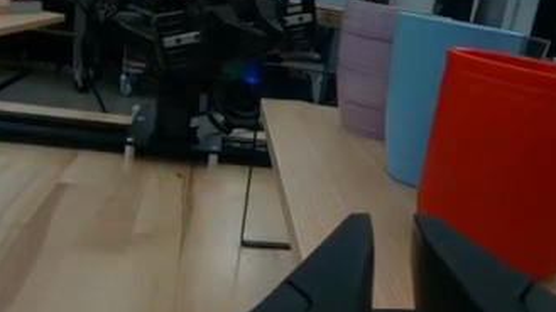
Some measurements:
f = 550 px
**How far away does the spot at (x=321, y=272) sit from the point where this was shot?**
7.7 cm.

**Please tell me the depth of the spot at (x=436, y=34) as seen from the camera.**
31.3 cm.

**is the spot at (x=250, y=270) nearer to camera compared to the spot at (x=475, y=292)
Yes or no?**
No.

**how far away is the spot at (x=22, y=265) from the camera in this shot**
47.2 cm.

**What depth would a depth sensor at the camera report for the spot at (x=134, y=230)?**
55.9 cm.

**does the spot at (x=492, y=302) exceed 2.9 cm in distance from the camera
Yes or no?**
Yes.

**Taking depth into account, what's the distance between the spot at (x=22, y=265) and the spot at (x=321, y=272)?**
45.3 cm.

